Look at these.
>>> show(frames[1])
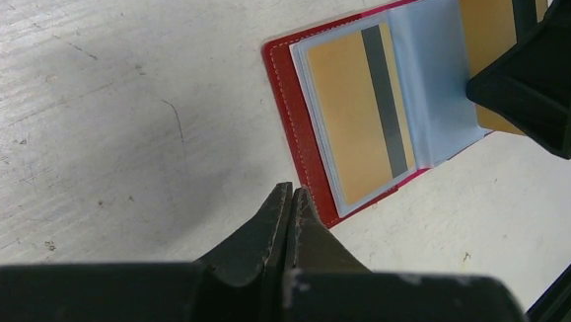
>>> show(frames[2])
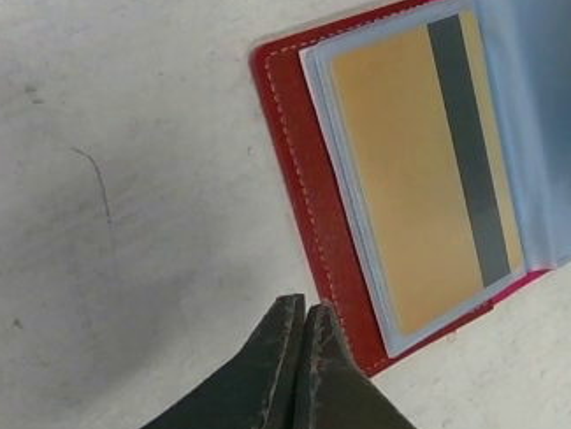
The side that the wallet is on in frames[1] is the right.
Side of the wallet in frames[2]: right.
